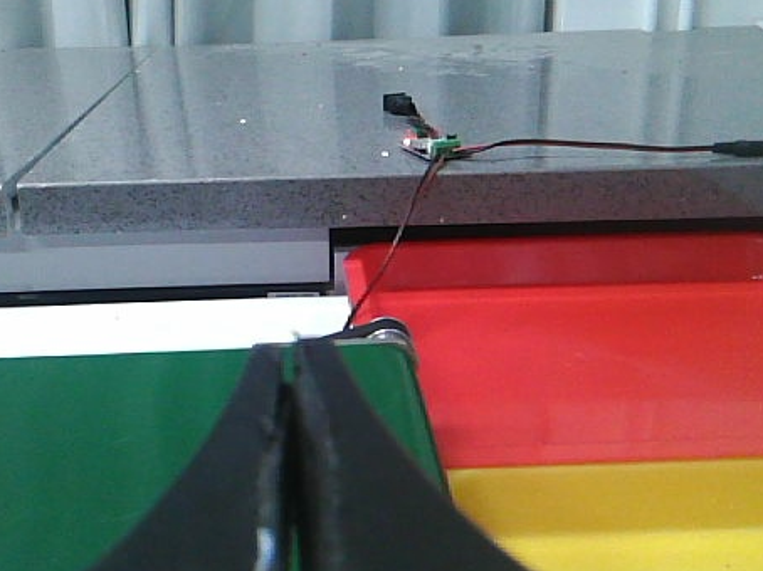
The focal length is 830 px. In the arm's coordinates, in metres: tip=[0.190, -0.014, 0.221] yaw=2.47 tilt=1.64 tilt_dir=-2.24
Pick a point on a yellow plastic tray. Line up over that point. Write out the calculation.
Yellow plastic tray: at (720, 531)
Where the gripper would land: below the picture
Gap right in the picture ~ 0.181 m
Gap up in the picture ~ 0.209 m
Picture right, in the arm's axes = (cos(yaw), sin(yaw)) = (cos(2.47), sin(2.47)) = (-0.783, 0.622)
Picture up, in the arm's axes = (-sin(yaw), cos(yaw)) = (-0.622, -0.783)
Move = gap right * picture right + gap up * picture up = 0.181 * (-0.783, 0.622) + 0.209 * (-0.622, -0.783) = (-0.272, -0.051) m
Target = tip + move = (0.190, -0.014) + (-0.272, -0.051) = (-0.082, -0.065) m
Distance to move = sqrt((-0.272)**2 + (-0.051)**2) = 0.277 m
Lined up before moving (within 0.02 m)? 0.277 >= 0.02, so no
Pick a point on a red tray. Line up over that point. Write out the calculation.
Red tray: at (570, 350)
Where the gripper would land: below the picture
Gap right in the picture ~ 0.166 m
Gap up in the picture ~ 0.368 m
Picture right, in the arm's axes = (cos(yaw), sin(yaw)) = (cos(2.47), sin(2.47)) = (-0.783, 0.622)
Picture up, in the arm's axes = (-sin(yaw), cos(yaw)) = (-0.622, -0.783)
Move = gap right * picture right + gap up * picture up = 0.166 * (-0.783, 0.622) + 0.368 * (-0.622, -0.783) = (-0.359, -0.185) m
Target = tip + move = (0.190, -0.014) + (-0.359, -0.185) = (-0.169, -0.199) m
Distance to move = sqrt((-0.359)**2 + (-0.185)**2) = 0.404 m
Lined up before moving (within 0.02 m)? 0.404 >= 0.02, so no
